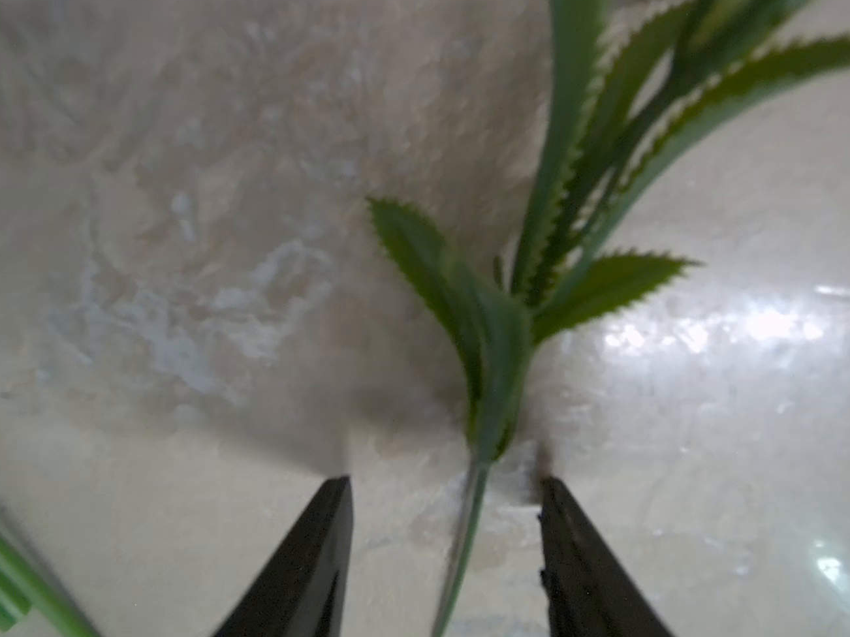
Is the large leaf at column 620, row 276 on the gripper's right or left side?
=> From the hand's current position, the large leaf at column 620, row 276 is to the right.
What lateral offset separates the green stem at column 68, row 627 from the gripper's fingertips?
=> The left/right displacement of the green stem at column 68, row 627 relative to the tool tip is 12 centimetres left.
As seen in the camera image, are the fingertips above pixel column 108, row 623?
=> Yes.
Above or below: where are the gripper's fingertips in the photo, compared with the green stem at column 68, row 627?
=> In the photo, the gripper's fingertips are above the green stem at column 68, row 627.
